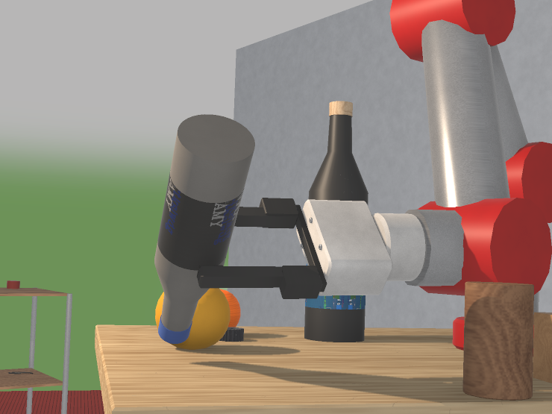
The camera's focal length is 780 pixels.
Estimate the distance between the camera and the gear at (233, 335).
36.2 in

Estimate the distance between the camera and the cylinder at (498, 340).
23.4 in

Estimate the distance between the camera and the spot at (248, 133).
23.9 in

Estimate the distance between the camera and the bottle at (198, 212).
23.8 in

Estimate the distance between the camera and the spot at (157, 309).
32.4 in

